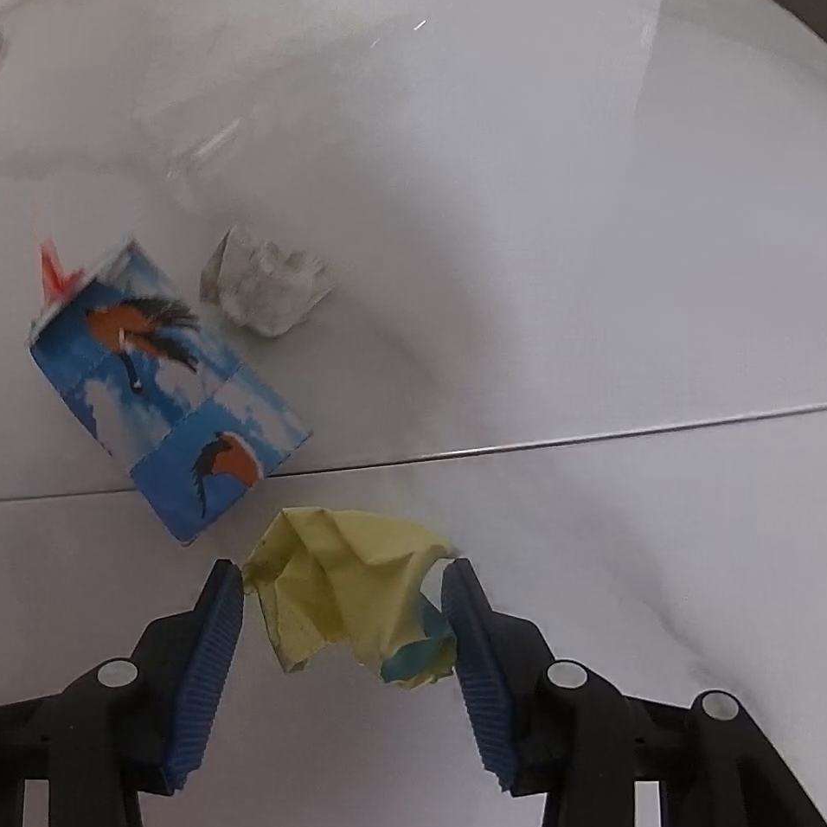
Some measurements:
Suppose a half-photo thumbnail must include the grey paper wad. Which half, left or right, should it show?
left

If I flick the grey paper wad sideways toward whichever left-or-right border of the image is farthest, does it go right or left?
right

